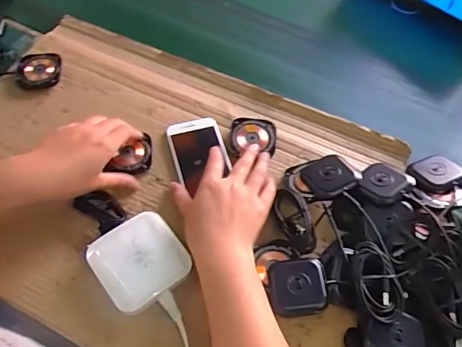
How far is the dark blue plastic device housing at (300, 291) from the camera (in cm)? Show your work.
Edge pixels: (266, 288), (326, 288)
Real size ≈ 6.2 cm
Size in pixels = 326 − 266 = 60 px
Focal length ≈ 450 px
Depth = focal length × real size ÷ size in pixels = 450 × 6.2 ÷ 60 = 46.5 cm
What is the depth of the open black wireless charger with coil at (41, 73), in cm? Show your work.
Edge pixels: (15, 71), (61, 71)
Real size ≈ 6.4 cm
Size in pixels = 61 − 15 = 46 px
Depth = focal length × real size ÷ size in pixels = 450 × 6.4 ÷ 46 = 62.6 cm
